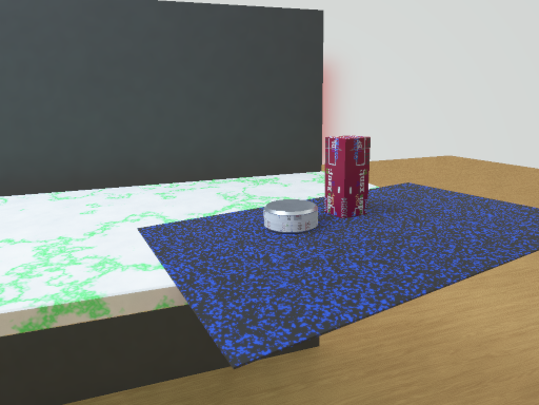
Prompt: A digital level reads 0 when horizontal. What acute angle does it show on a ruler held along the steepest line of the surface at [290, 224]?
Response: 90 deg

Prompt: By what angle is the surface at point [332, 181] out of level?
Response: 90 deg

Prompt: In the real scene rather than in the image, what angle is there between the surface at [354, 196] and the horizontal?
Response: 90 deg

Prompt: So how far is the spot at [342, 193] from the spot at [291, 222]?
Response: 122 mm

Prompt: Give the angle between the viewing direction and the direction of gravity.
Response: 76 deg

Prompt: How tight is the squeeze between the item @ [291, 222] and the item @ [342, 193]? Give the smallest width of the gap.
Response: 52 mm

